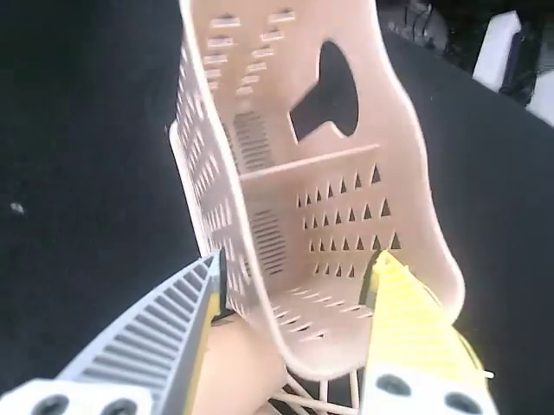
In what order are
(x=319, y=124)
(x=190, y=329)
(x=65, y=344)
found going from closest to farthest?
(x=190, y=329), (x=65, y=344), (x=319, y=124)

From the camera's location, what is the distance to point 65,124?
10.37 inches

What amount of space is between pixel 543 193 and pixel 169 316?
374mm

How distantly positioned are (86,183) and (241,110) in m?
0.115

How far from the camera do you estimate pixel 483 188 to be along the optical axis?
33.8 centimetres

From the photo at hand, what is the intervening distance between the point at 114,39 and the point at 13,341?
210 millimetres

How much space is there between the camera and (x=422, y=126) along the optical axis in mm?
331

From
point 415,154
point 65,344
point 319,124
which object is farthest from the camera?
point 319,124

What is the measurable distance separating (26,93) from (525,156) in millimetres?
400

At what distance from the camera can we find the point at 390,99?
159 mm

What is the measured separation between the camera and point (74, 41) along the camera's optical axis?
27.2cm

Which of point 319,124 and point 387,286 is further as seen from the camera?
point 319,124

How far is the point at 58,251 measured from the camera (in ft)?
0.833

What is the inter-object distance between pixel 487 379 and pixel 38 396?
349 millimetres

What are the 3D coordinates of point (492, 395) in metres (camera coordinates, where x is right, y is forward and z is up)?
(0.182, 0.317, -0.156)

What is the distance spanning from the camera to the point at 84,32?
27.4cm

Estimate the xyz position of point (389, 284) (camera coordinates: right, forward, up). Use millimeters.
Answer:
(35, 113, -24)

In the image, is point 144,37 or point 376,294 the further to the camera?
point 144,37

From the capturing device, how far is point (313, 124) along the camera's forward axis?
30.7 centimetres

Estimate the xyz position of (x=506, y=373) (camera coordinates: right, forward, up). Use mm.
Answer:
(197, 323, -141)

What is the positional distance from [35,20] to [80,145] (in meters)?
0.093

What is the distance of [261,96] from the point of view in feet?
0.845
